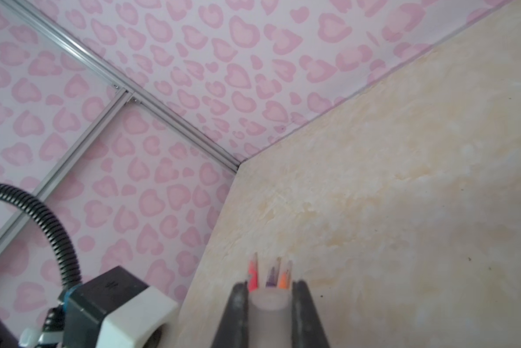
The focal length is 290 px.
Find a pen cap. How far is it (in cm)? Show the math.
Location: (268, 327)
Opposite edges: (249, 340), (291, 340)
Apparent size = 291 - 249 = 42 px
True size ≈ 1.0 cm
Depth = focal length × true size / apparent size = 290 × 1.0 / 42 = 6.9 cm
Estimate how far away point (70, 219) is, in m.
0.697
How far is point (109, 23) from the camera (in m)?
0.745
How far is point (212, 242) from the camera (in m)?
0.757
